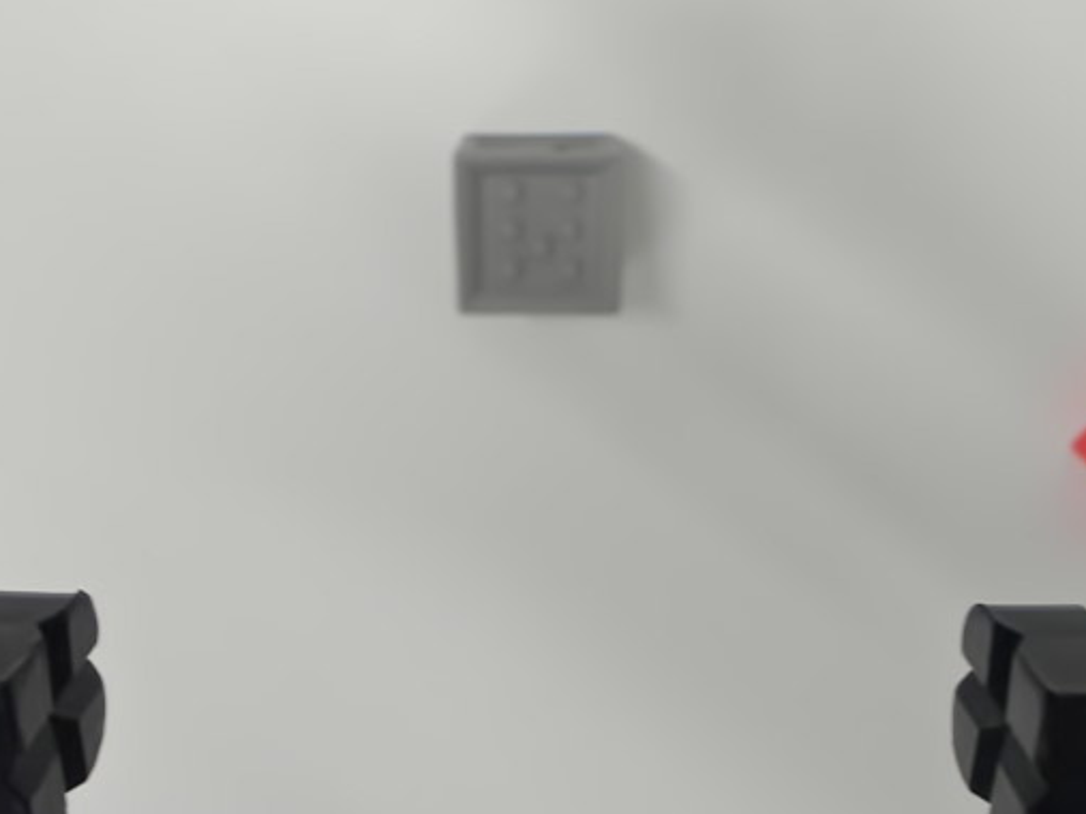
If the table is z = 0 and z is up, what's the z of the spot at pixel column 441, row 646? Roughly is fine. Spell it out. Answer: zero centimetres
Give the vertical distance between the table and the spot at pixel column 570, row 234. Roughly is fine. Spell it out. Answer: five centimetres
